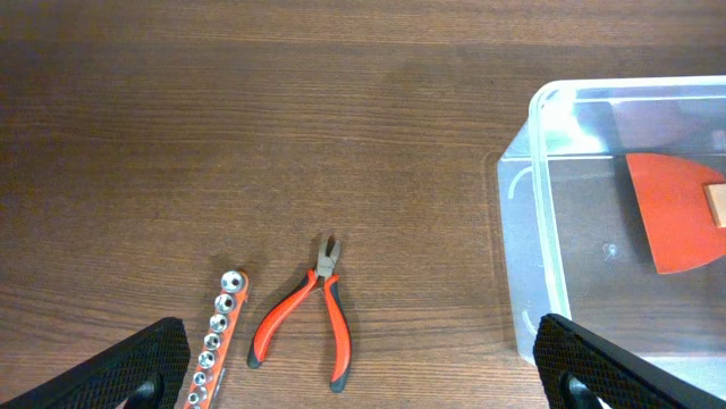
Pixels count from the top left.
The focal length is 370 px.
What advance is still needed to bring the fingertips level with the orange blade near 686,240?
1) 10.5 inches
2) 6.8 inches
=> 2)
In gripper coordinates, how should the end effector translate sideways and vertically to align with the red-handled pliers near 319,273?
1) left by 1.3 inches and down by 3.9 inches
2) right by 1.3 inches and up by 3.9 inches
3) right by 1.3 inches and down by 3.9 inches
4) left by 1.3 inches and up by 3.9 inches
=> 1)
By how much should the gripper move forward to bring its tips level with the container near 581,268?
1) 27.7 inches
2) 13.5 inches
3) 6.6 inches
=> 3)
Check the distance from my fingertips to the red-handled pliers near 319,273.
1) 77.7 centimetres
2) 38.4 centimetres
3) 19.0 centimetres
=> 3)
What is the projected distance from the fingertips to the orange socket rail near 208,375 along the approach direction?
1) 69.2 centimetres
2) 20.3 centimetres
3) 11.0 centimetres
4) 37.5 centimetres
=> 3)
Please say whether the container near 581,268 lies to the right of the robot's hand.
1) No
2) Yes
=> 2)
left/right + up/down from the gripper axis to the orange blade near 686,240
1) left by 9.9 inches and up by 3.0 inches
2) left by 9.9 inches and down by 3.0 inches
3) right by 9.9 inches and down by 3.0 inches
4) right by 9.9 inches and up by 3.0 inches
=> 3)
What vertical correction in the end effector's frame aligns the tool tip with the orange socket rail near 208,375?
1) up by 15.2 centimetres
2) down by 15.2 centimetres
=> 2)
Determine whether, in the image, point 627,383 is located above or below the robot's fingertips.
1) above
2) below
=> 2)
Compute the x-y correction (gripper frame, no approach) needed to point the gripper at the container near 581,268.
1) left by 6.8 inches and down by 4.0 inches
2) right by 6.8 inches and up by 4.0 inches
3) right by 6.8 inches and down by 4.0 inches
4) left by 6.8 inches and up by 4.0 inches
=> 3)
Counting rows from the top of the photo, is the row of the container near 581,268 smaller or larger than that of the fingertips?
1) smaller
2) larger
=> 1)
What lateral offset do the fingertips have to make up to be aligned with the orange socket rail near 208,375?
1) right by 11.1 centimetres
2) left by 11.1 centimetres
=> 2)
